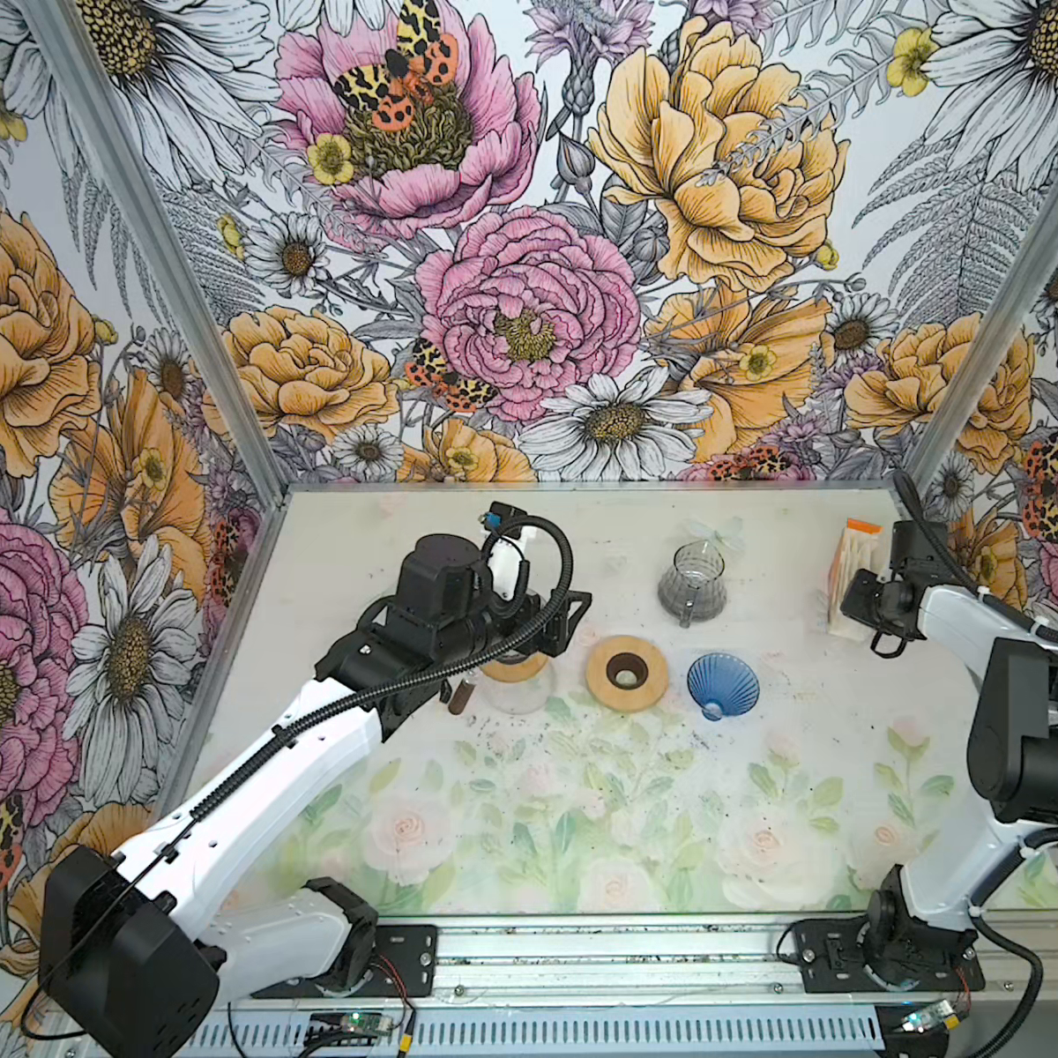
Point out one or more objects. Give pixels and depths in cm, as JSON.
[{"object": "blue glass dripper cone", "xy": [720, 685], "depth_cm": 93.8}, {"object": "smoked grey glass carafe", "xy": [693, 592], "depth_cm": 99.2}, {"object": "clear glass carafe brown handle", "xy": [529, 696], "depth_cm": 97.2}]
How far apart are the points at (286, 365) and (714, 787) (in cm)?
91.1
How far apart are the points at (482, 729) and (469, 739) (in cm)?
2.2
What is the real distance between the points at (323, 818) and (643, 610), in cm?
54.1
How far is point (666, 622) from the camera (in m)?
1.05
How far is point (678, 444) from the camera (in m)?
1.21
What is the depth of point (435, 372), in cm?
109.5
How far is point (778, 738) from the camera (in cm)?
92.8
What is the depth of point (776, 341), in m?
1.05
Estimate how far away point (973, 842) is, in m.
0.56
